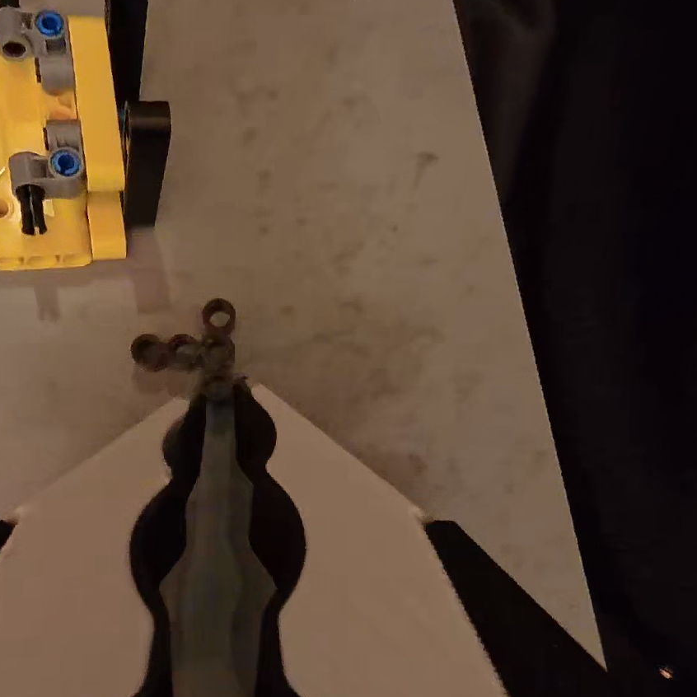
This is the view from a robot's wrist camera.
Q: Of the spot at pixel (132, 116) and the spot at pixel (641, 580), which sits deeper in the scene?
A: the spot at pixel (641, 580)
Q: Of the spot at pixel (142, 577) and the spot at pixel (636, 549), which sits deeper in the scene?
A: the spot at pixel (636, 549)
Q: Of the spot at pixel (470, 559) and the spot at pixel (591, 393), which sits deeper in the scene?
A: the spot at pixel (591, 393)
Q: Work out how far the spot at pixel (670, 512) is from the camera's viewpoint.
A: 234 millimetres
